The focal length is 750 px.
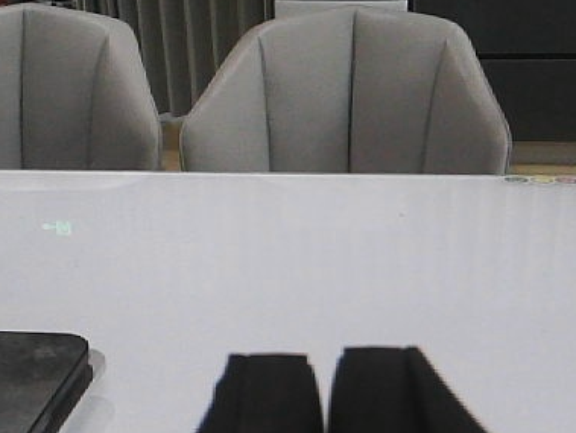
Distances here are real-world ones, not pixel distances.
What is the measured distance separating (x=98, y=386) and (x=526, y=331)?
29.8cm

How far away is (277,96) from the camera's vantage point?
3.786 feet

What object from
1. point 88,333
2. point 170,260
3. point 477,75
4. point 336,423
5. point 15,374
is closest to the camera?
point 336,423

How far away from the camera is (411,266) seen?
644 mm

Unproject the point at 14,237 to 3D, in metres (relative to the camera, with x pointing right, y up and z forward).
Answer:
(-0.262, -0.020, 0.727)

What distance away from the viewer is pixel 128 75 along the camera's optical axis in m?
1.133

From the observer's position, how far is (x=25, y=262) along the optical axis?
67.3 centimetres

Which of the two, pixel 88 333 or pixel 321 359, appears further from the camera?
pixel 88 333

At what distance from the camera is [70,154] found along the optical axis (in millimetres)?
1191

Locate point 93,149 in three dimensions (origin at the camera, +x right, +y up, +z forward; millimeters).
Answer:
(-300, 103, 1162)

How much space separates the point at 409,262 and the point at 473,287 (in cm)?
6.8

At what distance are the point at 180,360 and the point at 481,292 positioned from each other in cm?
24.5

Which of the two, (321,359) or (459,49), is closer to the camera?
(321,359)

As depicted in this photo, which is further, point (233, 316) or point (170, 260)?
point (170, 260)

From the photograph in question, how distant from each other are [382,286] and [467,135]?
0.489 meters

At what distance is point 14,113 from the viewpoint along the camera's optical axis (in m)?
1.218

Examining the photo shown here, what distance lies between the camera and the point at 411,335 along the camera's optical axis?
21.11 inches

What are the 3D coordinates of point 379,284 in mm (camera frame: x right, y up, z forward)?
(75, -56, 612)

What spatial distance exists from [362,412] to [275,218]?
653 millimetres

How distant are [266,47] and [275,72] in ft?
0.131

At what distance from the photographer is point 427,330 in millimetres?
542

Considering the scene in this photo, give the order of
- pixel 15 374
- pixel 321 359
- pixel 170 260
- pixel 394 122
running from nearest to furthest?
pixel 15 374
pixel 321 359
pixel 170 260
pixel 394 122

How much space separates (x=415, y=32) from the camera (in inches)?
44.02
